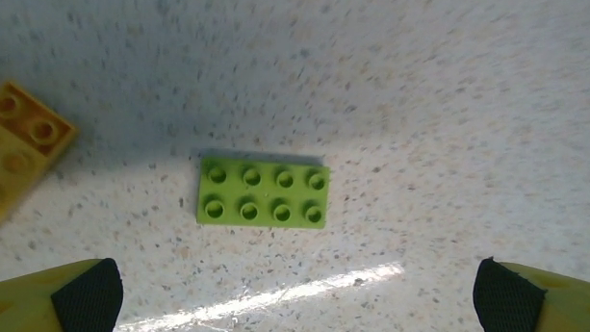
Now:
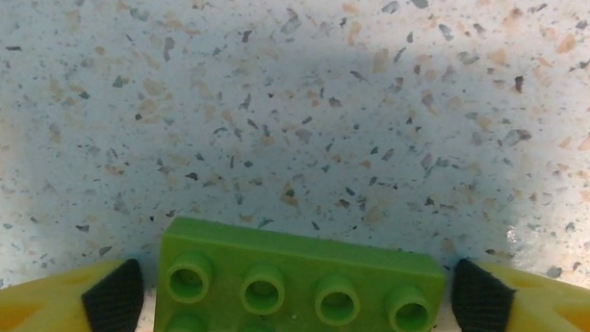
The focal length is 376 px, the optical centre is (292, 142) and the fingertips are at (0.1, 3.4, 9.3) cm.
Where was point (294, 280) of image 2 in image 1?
[265, 172]
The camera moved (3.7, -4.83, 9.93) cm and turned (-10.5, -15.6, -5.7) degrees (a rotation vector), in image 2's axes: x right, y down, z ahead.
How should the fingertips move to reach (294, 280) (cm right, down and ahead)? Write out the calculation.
Match in image 1: (265, 172)
Lens distortion: small
With the camera's turn undone = (265, 172) rotated by (10.5, 15.6, 5.7) degrees = (369, 105)
Disparity in y = 105 − 280 = -175 px
Pixels from centre = 105 − 142 = -37 px
Depth = (focal length × move down − pixels from centre × move ahead) ÷ disparity = (376 × (-4.83) − (-37) × 9.93) ÷ (-175) = (-1816.08 − (-367.41)) ÷ (-175) = -1448.67 ÷ (-175) = 8.3 cm
Right of the camera = (x − centre x) × depth ÷ focal length = (294 − 292) × 8.3 ÷ 376 = 0.0 cm
Down from the camera = (y − centre y) × depth ÷ focal length = (280 − 142) × 8.3 ÷ 376 = 3.0 cm
Offset = (right, down, depth) − fingertips = (0.0, 3.0, 8.3) − (0.1, 3.4, 9.3) = (-0.1, -0.4, -1.0) cm
Would closing now pinch that exact spot? yes
